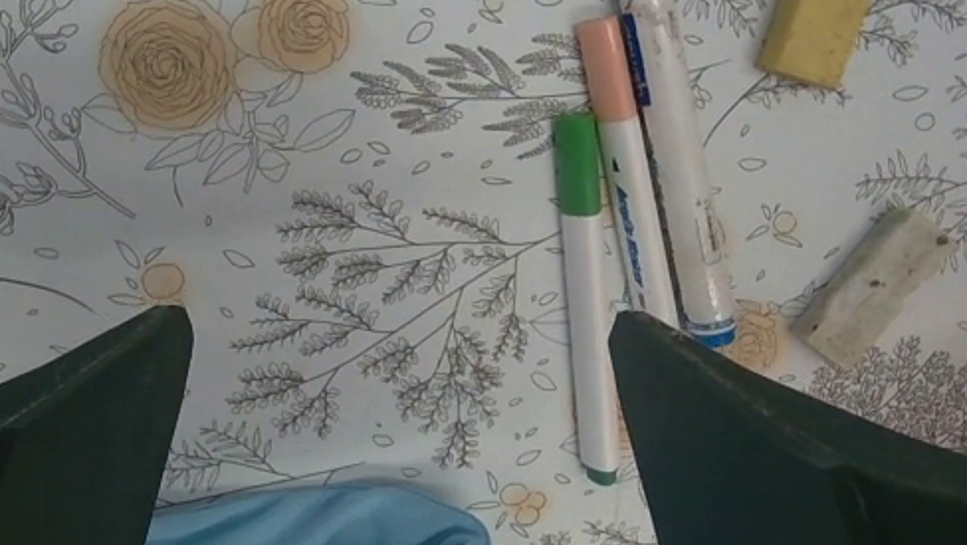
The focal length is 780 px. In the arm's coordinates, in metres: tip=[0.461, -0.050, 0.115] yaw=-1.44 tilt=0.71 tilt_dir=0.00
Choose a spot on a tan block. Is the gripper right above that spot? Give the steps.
Tan block: pixel (817, 22)
Where the gripper would land: (370, 239)
Gap right in the picture ≈ 0.131 m
Gap up in the picture ≈ 0.066 m
Picture right, in the arm's axes = (cos(yaw), sin(yaw)) = (cos(-1.44), sin(-1.44)) = (0.130, -0.991)
Picture up, in the arm's axes = (-sin(yaw), cos(yaw)) = (0.991, 0.130)
Move = gap right × picture right + gap up × picture up = 0.131 × (0.130, -0.991) + 0.066 × (0.991, 0.130) = (0.082, -0.121) m
Target = tip + move = (0.461, -0.050) + (0.082, -0.121) = (0.543, -0.171) m
Length of the move = √(0.082² + (-0.121)²) = 0.146 m
Lined up (within 0.02 m)? 0.146 ≥ 0.02, so no
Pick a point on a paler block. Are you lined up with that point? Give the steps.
Paler block: pixel (870, 286)
Where the gripper would land: (370, 239)
Gap right in the picture ≈ 0.159 m
Gap up in the picture ≈ -0.016 m
Picture right, in the arm's axes = (cos(yaw), sin(yaw)) = (cos(-1.44), sin(-1.44)) = (0.130, -0.991)
Picture up, in the arm's axes = (-sin(yaw), cos(yaw)) = (0.991, 0.130)
Move = gap right × picture right + gap up × picture up = 0.159 × (0.130, -0.991) + (-0.016) × (0.991, 0.130) = (0.005, -0.160) m
Target = tip + move = (0.461, -0.050) + (0.005, -0.160) = (0.466, -0.210) m
Length of the move = √(0.005² + (-0.160)²) = 0.160 m
Lined up (within 0.02 m)? 0.160 ≥ 0.02, so no
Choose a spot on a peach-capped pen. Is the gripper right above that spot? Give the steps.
Peach-capped pen: pixel (621, 177)
Where the gripper would land: (370, 239)
Gap right in the picture ≈ 0.075 m
Gap up in the picture ≈ 0.019 m
Picture right, in the arm's axes = (cos(yaw), sin(yaw)) = (cos(-1.44), sin(-1.44)) = (0.130, -0.991)
Picture up, in the arm's axes = (-sin(yaw), cos(yaw)) = (0.991, 0.130)
Move = gap right × picture right + gap up × picture up = 0.075 × (0.130, -0.991) + 0.019 × (0.991, 0.130) = (0.029, -0.072) m
Target = tip + move = (0.461, -0.050) + (0.029, -0.072) = (0.490, -0.122) m
Length of the move = √(0.029² + (-0.072)²) = 0.078 m
Lined up (within 0.02 m)? 0.078 ≥ 0.02, so no
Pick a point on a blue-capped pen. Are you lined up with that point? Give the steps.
Blue-capped pen: pixel (660, 108)
Where the gripper would land: (370, 239)
Gap right in the picture ≈ 0.085 m
Gap up in the picture ≈ 0.040 m
Picture right, in the arm's axes = (cos(yaw), sin(yaw)) = (cos(-1.44), sin(-1.44)) = (0.130, -0.991)
Picture up, in the arm's axes = (-sin(yaw), cos(yaw)) = (0.991, 0.130)
Move = gap right × picture right + gap up × picture up = 0.085 × (0.130, -0.991) + 0.040 × (0.991, 0.130) = (0.051, -0.079) m
Target = tip + move = (0.461, -0.050) + (0.051, -0.079) = (0.512, -0.129) m
Length of the move = √(0.051² + (-0.079)²) = 0.094 m
Lined up (within 0.02 m)? 0.094 ≥ 0.02, so no
